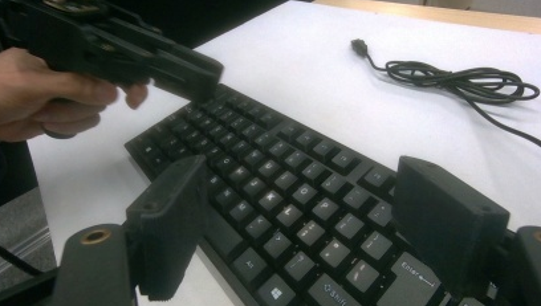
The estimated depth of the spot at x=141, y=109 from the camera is 37cm.
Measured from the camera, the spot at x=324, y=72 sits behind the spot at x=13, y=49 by 14cm.
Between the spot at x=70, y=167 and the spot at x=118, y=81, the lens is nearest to the spot at x=118, y=81.
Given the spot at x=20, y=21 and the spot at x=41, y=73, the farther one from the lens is the spot at x=41, y=73.
